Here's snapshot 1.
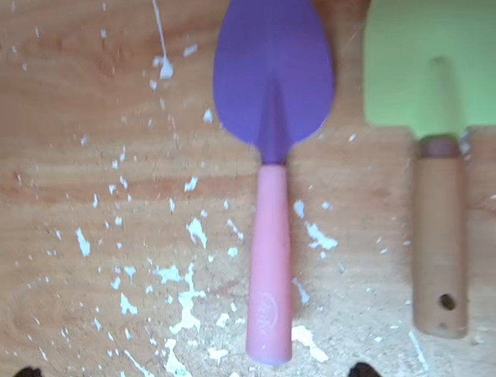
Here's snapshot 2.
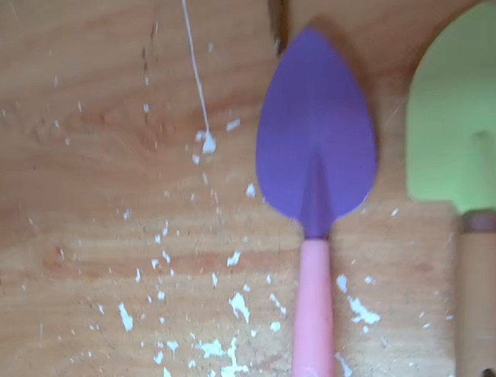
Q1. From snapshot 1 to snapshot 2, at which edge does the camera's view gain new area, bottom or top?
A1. Top.

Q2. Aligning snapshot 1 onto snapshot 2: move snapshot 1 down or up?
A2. Down.

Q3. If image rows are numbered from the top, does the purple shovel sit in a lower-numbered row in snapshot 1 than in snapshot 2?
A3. Yes.

